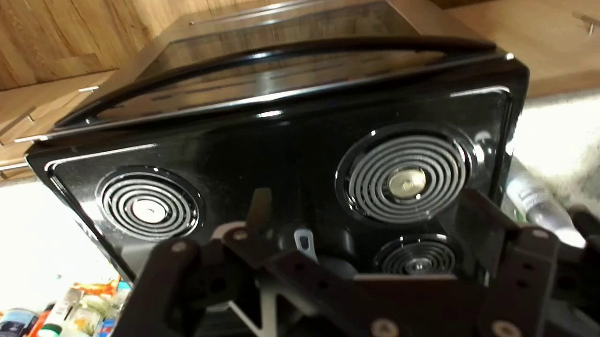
Estimate the true distance between point (370, 164) and point (280, 226).
=> The distance is about 213 mm.
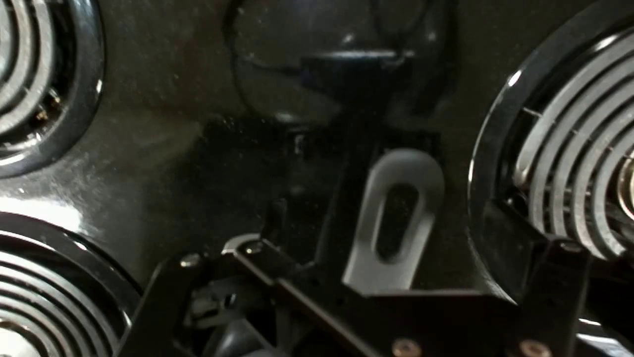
Estimate the true distance between point (209, 105) and point (419, 125).
=> The distance is about 129 mm.
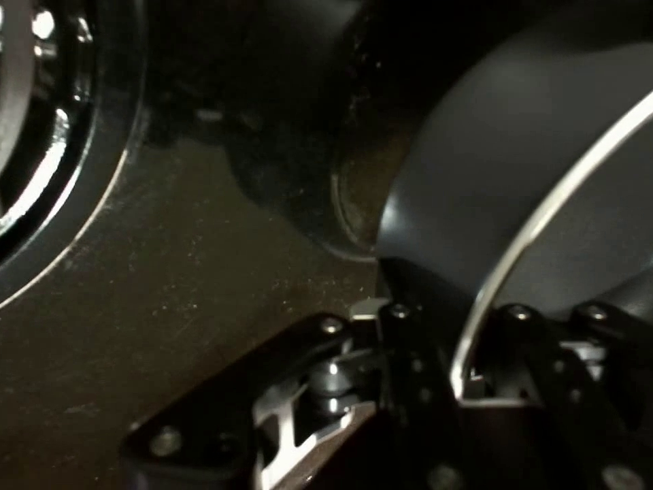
Estimate the true distance between point (135, 401) and point (186, 239).
=> The distance is about 88 mm.
